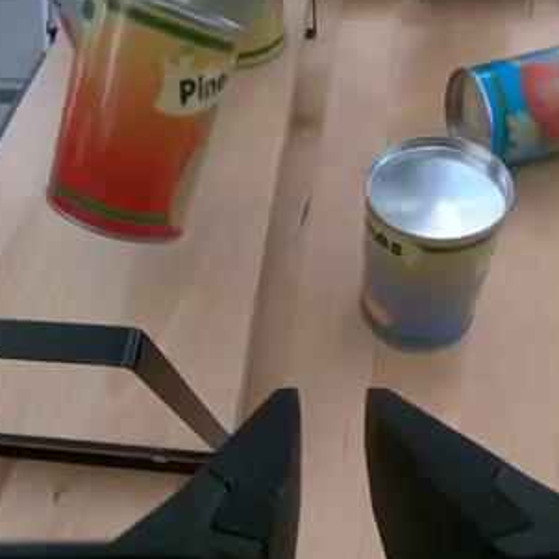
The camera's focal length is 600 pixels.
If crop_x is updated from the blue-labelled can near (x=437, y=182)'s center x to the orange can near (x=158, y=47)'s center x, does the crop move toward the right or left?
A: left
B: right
A
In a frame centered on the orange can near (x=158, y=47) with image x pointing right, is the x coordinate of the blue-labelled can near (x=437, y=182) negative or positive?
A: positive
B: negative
A
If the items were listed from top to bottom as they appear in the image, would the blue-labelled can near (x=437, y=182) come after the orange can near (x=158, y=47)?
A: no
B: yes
B
